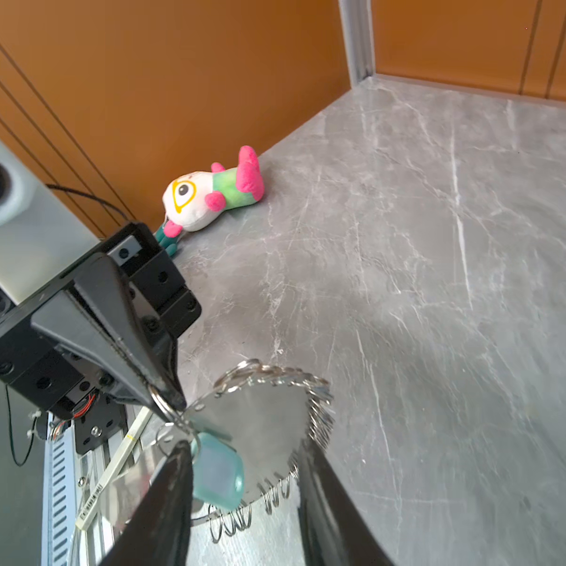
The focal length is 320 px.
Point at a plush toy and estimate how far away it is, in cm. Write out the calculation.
Pixel: (201, 193)
Edge pixels: (166, 214), (259, 169)
Span in the image = √((259 - 166)² + (214 - 169)²) = 103 px
True span ≈ 17.7 cm
Distance = focal length · true span / span in the image = 320 · 17.7 / 103 = 55.0 cm
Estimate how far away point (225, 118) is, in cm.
67.9
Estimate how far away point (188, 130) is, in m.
0.660
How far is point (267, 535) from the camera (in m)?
0.278
